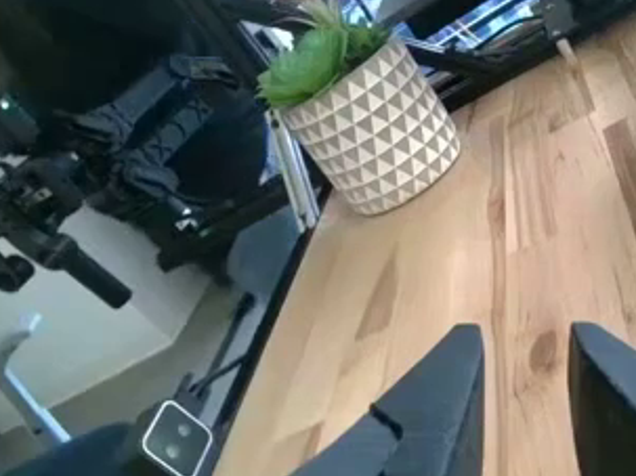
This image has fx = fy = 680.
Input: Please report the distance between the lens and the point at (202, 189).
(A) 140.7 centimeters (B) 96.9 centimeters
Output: (B)
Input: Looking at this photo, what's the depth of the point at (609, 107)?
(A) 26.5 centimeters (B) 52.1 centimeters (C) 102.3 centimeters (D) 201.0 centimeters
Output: (B)
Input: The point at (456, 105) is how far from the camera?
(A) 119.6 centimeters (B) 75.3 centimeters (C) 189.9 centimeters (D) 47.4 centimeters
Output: (B)
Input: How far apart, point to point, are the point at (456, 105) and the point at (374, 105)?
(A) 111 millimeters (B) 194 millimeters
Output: (B)
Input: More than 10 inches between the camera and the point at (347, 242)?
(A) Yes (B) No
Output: (A)
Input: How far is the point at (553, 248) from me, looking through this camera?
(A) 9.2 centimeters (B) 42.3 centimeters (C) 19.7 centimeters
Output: (B)
